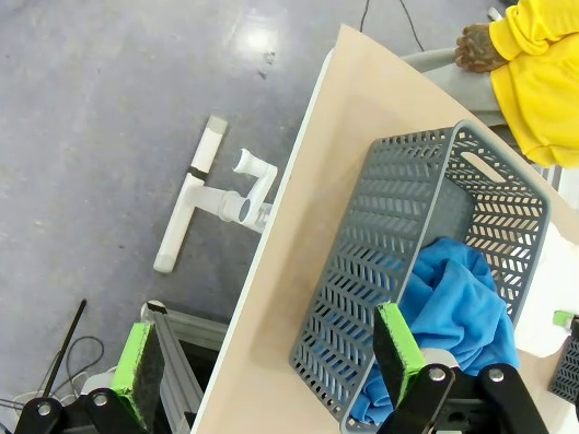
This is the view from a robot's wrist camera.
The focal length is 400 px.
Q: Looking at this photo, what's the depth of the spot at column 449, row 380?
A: approximately 3.6 in
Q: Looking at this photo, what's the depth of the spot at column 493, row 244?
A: approximately 18.6 in
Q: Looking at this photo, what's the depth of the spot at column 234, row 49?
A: approximately 47.7 in
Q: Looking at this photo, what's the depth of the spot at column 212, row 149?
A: approximately 47.4 in
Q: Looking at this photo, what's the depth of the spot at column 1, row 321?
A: approximately 39.2 in
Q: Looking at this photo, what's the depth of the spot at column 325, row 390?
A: approximately 13.6 in
